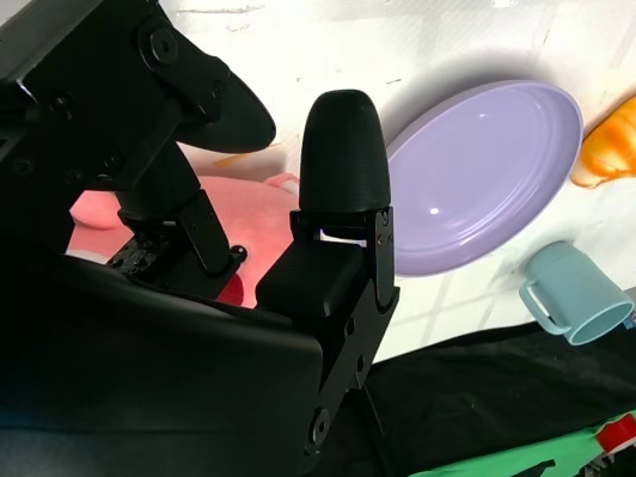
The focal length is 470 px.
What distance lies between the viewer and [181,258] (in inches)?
4.88

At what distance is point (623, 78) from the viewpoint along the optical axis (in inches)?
14.59

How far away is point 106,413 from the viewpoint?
0.189 ft

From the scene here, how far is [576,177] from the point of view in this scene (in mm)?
432

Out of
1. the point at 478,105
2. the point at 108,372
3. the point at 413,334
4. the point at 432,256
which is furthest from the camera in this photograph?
the point at 413,334

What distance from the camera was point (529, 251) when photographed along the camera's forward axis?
20.71 inches

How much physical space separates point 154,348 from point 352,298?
0.060 metres

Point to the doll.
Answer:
(249, 213)

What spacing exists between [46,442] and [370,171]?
0.312 ft

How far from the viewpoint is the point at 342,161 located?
0.418 ft

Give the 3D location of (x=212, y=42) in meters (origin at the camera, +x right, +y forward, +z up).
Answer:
(-0.055, 0.245, 0.102)

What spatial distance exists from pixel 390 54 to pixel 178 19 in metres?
0.124

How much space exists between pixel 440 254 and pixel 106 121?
1.258 feet

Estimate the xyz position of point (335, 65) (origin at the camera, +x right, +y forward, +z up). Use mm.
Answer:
(10, 277, 103)

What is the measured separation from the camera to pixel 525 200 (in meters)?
0.419

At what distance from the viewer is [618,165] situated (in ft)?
1.289

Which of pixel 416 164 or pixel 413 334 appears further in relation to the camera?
pixel 413 334

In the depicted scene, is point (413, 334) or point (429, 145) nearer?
point (429, 145)
